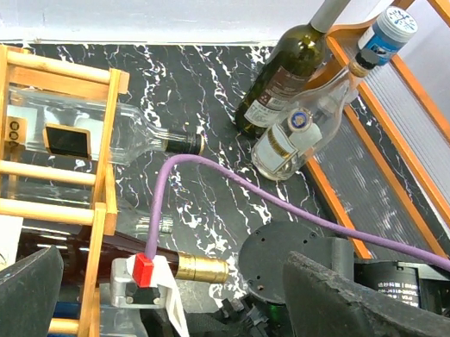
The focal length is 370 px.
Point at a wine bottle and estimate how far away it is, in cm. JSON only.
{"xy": [292, 65], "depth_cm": 55.5}
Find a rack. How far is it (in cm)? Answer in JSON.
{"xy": [64, 78], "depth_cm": 36.5}
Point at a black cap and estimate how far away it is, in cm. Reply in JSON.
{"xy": [368, 59], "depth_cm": 47.3}
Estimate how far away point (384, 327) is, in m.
0.078
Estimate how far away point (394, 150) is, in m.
0.813
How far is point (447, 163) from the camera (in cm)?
59.3
